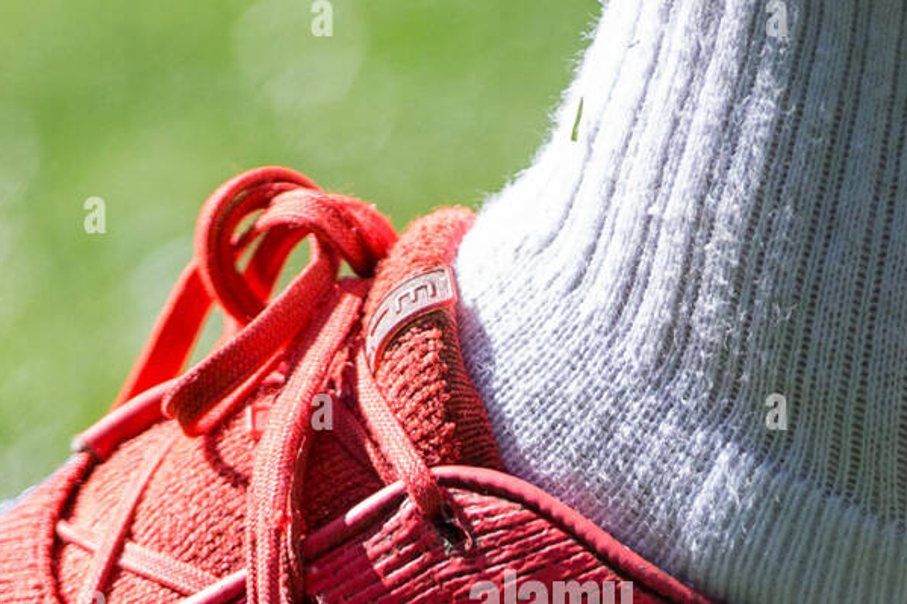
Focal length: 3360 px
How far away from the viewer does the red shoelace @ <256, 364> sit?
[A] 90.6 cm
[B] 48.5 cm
B

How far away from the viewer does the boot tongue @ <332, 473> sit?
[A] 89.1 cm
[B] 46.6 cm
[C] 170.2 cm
B

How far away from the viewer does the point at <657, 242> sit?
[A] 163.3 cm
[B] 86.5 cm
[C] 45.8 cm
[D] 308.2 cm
C

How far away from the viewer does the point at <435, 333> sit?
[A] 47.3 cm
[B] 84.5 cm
A

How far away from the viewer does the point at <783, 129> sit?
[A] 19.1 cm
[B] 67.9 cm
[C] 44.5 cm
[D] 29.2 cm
C

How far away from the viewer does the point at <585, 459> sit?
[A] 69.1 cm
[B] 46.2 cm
B

